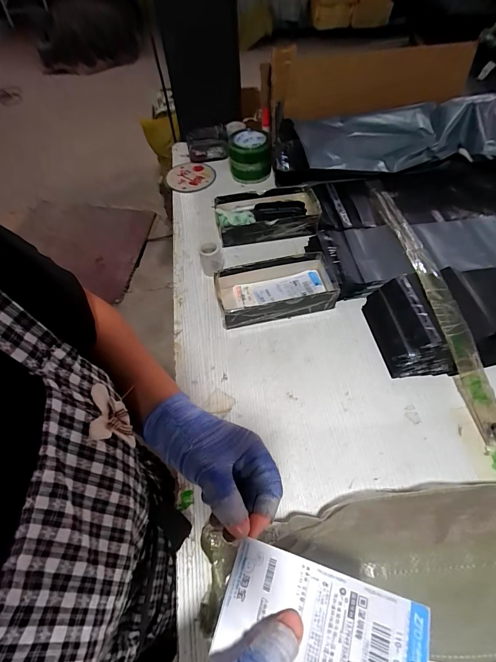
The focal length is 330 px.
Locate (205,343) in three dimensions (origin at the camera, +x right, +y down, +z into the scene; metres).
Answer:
(-0.078, 0.023, 0.595)

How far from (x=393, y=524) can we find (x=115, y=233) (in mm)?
2046

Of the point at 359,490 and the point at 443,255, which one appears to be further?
the point at 443,255

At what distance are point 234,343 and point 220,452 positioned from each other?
0.330 meters

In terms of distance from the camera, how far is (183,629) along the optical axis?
0.382 metres

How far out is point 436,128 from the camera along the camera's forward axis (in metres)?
0.827

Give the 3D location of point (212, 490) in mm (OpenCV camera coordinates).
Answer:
(-28, 125, 259)

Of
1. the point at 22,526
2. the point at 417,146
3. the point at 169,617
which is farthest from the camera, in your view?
the point at 417,146

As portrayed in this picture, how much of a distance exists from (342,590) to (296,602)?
0.034m

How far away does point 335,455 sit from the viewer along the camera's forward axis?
48.2cm

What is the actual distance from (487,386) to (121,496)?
54.5 centimetres

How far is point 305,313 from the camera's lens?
0.618 metres

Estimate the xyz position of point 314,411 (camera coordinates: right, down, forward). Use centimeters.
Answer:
(10.4, 12.7, 51.9)

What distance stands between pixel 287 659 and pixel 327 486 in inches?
10.80

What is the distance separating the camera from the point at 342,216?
752mm

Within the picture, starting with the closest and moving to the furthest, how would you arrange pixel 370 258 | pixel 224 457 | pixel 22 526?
pixel 22 526 → pixel 224 457 → pixel 370 258

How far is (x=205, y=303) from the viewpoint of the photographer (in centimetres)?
64.5

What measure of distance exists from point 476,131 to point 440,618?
1.015 metres

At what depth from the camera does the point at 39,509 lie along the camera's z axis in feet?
0.616

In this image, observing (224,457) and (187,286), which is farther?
(187,286)

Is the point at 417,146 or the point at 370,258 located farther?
the point at 417,146

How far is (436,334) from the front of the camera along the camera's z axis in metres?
0.543

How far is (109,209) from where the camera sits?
2064mm
